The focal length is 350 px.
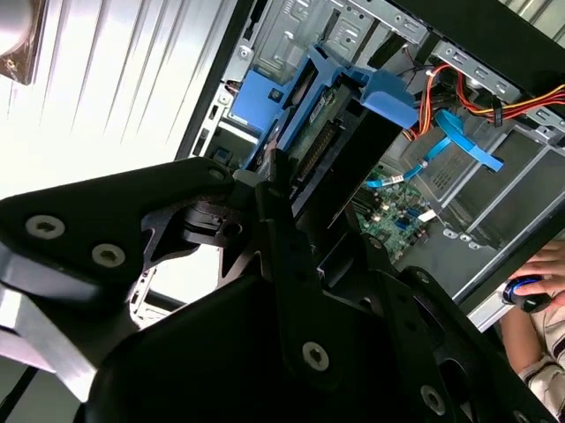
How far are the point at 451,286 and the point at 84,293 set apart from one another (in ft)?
1.406

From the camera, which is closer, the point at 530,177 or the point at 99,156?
the point at 530,177

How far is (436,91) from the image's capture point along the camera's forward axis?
37.0 cm

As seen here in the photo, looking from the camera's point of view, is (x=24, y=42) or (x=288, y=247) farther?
(x=24, y=42)

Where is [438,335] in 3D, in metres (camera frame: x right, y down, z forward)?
(0.048, 0.039, 0.107)

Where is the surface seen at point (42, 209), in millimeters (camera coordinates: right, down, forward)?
(-48, 0, 70)

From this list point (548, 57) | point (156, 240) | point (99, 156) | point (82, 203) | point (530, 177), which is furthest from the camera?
point (99, 156)

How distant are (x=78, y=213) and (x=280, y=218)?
2.14 inches

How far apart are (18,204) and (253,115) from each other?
0.230 m

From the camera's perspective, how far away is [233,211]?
0.115 m

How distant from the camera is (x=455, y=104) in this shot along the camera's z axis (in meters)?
0.375

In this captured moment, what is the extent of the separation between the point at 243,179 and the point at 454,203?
1.303ft

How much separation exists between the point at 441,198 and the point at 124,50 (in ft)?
1.323

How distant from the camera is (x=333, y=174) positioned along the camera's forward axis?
0.439ft

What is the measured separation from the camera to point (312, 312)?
76mm

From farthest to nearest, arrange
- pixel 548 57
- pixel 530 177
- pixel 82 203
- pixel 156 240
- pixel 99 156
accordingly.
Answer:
1. pixel 99 156
2. pixel 530 177
3. pixel 548 57
4. pixel 156 240
5. pixel 82 203

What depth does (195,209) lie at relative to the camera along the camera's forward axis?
106 mm

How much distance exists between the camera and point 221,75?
26.8 cm

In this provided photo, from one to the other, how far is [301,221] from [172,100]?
0.367 m

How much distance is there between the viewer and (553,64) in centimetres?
26.0

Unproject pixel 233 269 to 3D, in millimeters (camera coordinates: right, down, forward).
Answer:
(-15, 18, 107)

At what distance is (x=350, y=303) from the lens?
91mm

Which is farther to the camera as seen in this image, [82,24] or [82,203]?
[82,24]
